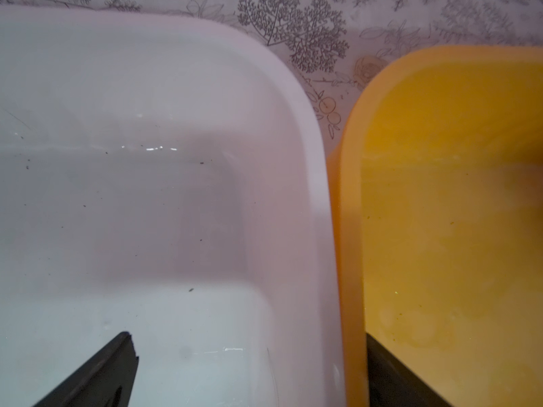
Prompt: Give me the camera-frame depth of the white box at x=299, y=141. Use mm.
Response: ~89 mm

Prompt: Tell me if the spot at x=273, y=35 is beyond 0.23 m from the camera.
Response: nope

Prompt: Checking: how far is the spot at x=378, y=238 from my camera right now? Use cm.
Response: ~15.9 cm

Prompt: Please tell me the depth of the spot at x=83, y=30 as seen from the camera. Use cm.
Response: ~8.1 cm

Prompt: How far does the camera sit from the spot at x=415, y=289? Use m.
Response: ~0.161 m

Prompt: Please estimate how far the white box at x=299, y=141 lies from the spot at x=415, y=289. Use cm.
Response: ~13.4 cm

